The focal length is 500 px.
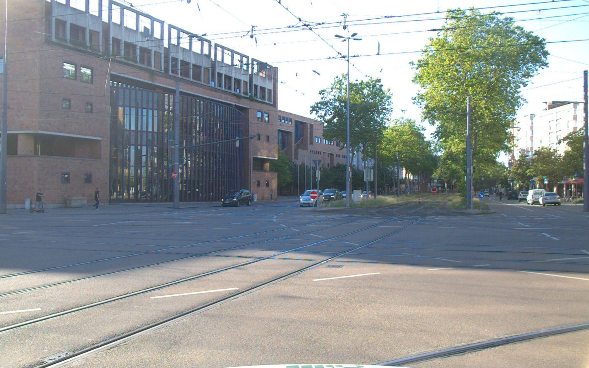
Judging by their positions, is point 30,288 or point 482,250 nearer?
point 30,288

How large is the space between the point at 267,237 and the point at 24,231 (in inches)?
423

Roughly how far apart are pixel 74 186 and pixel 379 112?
31703mm

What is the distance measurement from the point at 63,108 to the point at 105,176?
7.77m

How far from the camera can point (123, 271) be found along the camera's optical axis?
10096 mm

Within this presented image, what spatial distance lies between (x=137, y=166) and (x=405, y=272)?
52.8 m

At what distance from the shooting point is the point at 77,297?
7.65 m

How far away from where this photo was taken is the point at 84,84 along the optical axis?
4815 centimetres

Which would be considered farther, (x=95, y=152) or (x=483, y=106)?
(x=95, y=152)

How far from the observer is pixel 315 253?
12855 millimetres

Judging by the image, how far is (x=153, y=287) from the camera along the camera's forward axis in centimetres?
829

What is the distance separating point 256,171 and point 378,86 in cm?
2136

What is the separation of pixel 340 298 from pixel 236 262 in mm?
4512

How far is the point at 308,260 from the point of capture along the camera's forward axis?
1150 cm

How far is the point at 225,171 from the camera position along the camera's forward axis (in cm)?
6216

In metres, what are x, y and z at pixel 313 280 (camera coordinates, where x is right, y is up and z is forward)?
(0.25, -1.70, 8.86)

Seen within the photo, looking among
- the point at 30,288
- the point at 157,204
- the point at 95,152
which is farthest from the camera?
the point at 157,204

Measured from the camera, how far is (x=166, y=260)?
11.7m

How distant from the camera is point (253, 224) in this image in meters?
24.4

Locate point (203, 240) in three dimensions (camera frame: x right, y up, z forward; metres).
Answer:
(-3.13, -1.87, 16.20)

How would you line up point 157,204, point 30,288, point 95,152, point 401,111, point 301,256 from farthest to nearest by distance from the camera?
point 157,204, point 95,152, point 401,111, point 301,256, point 30,288

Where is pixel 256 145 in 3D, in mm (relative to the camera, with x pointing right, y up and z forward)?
(-6329, 5024, 73067)
